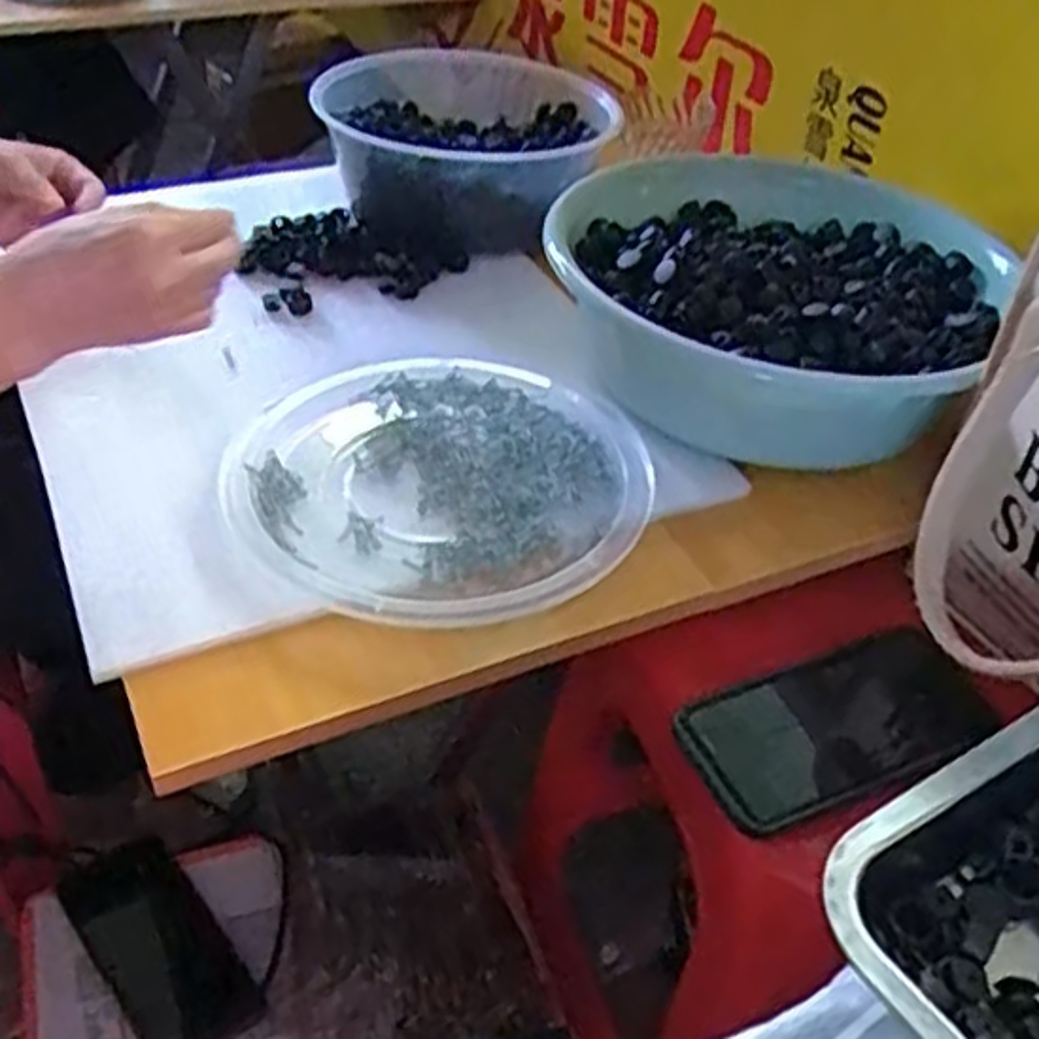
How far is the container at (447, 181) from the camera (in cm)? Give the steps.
Edge pixels: (313, 112), (623, 112)
Physical size: about 24.3 cm
Size in the image = 623 - 313 = 310 px
Focal length: about 1110 px
Depth = focal length * physical size / size in the image = 1110 * 24.3 / 310 = 87.0 cm
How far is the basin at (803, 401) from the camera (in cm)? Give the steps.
Edge pixels: (541, 236), (984, 363)
Physical size: about 30.8 cm
Size in the image = sqrt((984 - 541)^2 + (363 - 236)^2) = 461 px
Depth = focal length * physical size / size in the image = 1110 * 30.8 / 461 = 74.2 cm
